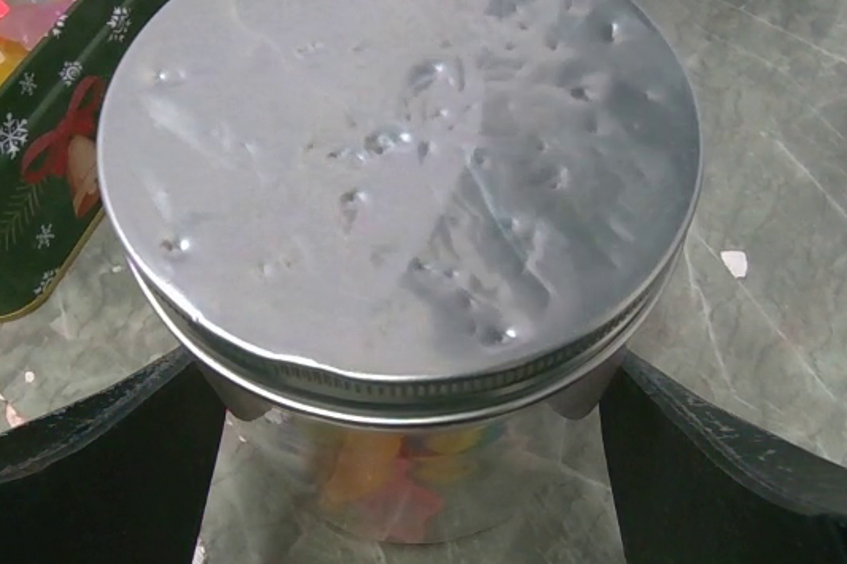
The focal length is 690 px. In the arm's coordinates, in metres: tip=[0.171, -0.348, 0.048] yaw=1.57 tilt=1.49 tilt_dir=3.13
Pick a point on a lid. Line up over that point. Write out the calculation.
Lid: pixel (402, 123)
Going straight down, the gripper lands at: (416, 358)
Error right in the image: about -0.006 m
Error up in the image: about -0.001 m
Image right, in the arm's axes = (cos(yaw), sin(yaw)) = (cos(1.57), sin(1.57)) = (0.001, 1.000)
Image up, in the arm's axes = (-sin(yaw), cos(yaw)) = (-1.000, 0.001)
Move = error right * image right + error up * image up = -0.006 * (0.001, 1.000) + (-0.001) * (-1.000, 0.001) = (0.001, -0.006) m
Target = tip + move = (0.171, -0.348) + (0.001, -0.006) = (0.172, -0.354) m
Length of the move = sqrt(0.001^2 + (-0.006)^2) = 0.006 m
Lined up to begin with (within 0.02 m)? 0.006 < 0.02, so yes
